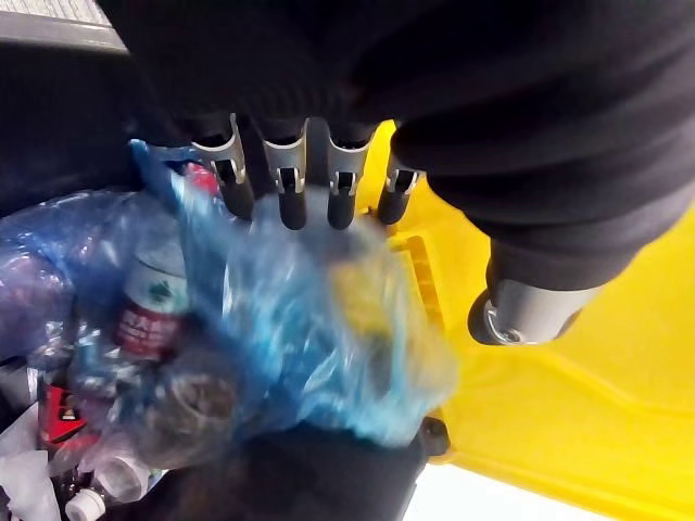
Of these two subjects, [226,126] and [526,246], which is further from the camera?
[226,126]

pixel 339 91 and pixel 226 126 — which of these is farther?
pixel 226 126

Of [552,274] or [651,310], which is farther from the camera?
[651,310]

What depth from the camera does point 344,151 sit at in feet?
0.480

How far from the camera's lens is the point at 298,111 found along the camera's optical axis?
0.246 feet

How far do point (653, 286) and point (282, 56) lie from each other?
24.3cm

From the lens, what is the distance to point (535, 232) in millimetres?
75

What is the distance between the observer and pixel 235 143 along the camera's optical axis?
0.420ft

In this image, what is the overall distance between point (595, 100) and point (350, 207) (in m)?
0.131

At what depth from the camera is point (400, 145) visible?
0.247 ft

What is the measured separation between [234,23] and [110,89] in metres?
0.128

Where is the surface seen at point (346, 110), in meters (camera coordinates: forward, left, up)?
(0.073, 0.002, 0.035)

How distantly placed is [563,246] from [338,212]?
117mm

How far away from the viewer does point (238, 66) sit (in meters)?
0.065

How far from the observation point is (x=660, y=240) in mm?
189

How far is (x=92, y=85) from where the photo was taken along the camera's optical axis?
13.4cm

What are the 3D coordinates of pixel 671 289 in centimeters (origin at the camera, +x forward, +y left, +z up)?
(19.5, -18.8, -1.2)

